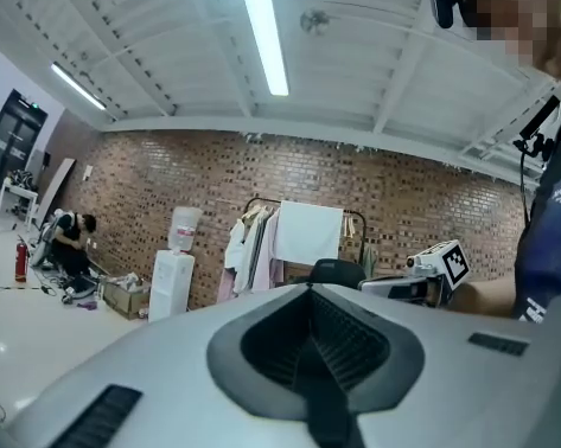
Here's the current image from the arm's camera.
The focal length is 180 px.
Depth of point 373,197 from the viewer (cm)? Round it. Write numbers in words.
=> One hundred eighty-six centimetres
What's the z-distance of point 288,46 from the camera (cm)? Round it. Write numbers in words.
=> One hundred twenty-six centimetres
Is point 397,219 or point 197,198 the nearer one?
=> Point 397,219
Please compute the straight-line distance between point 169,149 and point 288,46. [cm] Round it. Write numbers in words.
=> Two hundred twenty-one centimetres
